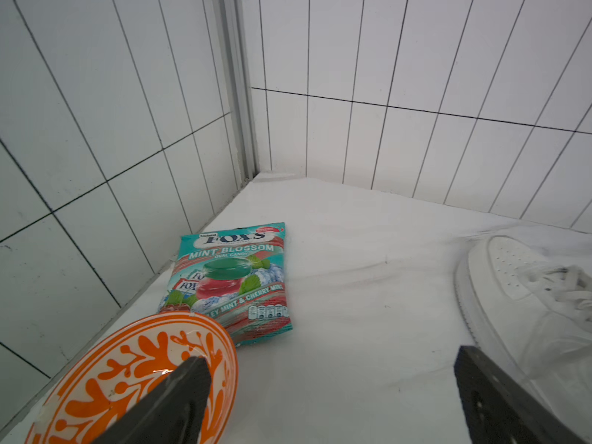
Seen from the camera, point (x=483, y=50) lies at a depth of 11.1in.
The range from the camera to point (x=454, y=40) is 11.2in.
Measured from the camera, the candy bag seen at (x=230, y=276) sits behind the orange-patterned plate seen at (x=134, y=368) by 2.6in.
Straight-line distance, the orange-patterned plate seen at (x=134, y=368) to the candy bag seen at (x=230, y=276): 3.9in.
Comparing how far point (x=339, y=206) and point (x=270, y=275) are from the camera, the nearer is point (x=270, y=275).
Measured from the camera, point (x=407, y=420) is 7.2in away.
